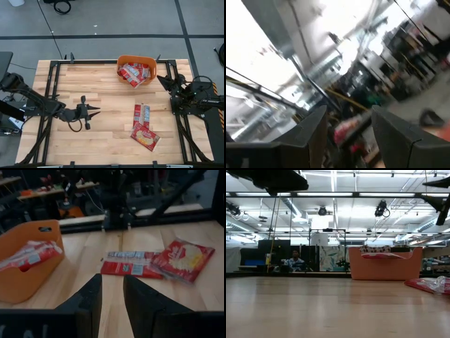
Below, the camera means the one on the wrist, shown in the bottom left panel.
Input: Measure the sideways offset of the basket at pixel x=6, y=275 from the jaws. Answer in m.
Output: 0.226 m left
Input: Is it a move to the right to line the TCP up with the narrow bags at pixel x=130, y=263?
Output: Yes
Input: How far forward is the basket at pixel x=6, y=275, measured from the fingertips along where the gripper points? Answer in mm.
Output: About 207 mm
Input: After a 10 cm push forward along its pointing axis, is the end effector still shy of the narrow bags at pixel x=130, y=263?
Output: Yes
